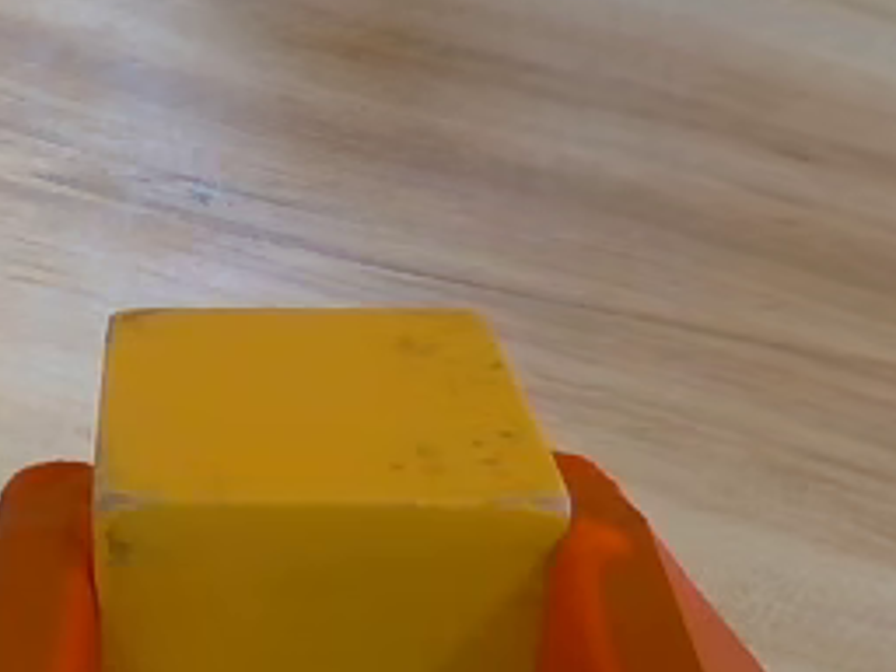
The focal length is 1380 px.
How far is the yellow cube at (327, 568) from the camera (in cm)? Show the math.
Real span ≈ 4.0 cm
Edges: (99, 568), (544, 568)
Apparent span = 544 − 99 = 445 px
Depth = focal length × real span ÷ apparent span = 1380 × 4.0 ÷ 445 = 12.4 cm
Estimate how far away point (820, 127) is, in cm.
25.4
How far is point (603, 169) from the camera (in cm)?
25.9
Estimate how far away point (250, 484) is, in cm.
12.2
